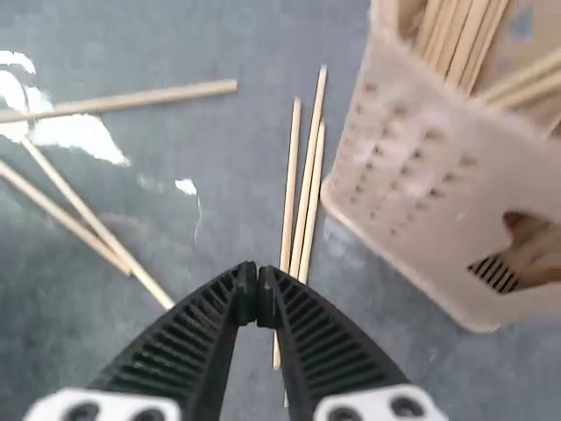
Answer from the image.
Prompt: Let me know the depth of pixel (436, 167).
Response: 16.3 cm

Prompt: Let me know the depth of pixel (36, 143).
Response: 28.7 cm

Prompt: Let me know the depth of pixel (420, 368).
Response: 24.2 cm

